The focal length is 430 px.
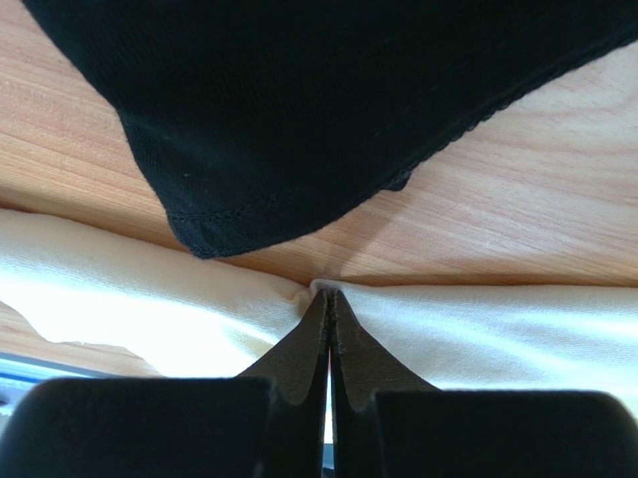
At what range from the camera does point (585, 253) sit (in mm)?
113

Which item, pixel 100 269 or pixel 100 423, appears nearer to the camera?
pixel 100 423

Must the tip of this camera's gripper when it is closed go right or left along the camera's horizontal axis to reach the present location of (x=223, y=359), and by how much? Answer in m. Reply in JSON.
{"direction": "left", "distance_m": 0.044}

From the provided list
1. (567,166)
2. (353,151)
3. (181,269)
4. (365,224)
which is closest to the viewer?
(353,151)

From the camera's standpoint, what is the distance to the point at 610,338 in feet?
0.443

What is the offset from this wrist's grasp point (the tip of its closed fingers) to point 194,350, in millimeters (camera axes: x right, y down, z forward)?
(-56, 26, 32)

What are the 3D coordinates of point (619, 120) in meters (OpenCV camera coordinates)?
(0.054, -0.021, 0.075)

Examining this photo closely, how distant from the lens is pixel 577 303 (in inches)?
4.91

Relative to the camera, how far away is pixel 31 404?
0.109ft

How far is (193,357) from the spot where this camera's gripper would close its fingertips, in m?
0.078

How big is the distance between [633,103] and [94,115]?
0.105 metres

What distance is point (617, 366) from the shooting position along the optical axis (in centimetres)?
14.9

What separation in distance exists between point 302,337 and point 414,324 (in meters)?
0.057

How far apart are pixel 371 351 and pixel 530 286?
0.215 feet

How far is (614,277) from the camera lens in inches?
4.78

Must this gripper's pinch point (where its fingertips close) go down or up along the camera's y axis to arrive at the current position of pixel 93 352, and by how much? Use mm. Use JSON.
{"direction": "down", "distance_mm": 57}

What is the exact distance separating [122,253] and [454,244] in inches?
3.93

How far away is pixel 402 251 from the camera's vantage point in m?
0.124

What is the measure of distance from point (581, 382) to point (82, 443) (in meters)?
0.184

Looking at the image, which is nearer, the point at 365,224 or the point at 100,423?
the point at 100,423

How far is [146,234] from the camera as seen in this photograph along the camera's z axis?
5.39 inches

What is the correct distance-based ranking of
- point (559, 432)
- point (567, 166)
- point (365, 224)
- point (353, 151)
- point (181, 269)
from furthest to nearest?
point (181, 269)
point (365, 224)
point (567, 166)
point (353, 151)
point (559, 432)

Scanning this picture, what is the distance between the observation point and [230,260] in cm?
14.4

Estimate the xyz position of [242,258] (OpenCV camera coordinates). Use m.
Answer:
(-0.025, 0.006, 0.143)

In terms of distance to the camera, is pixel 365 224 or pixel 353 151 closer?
pixel 353 151

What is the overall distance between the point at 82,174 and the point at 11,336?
0.234 metres

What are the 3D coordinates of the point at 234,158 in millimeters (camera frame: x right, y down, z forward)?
(-11, -11, 58)
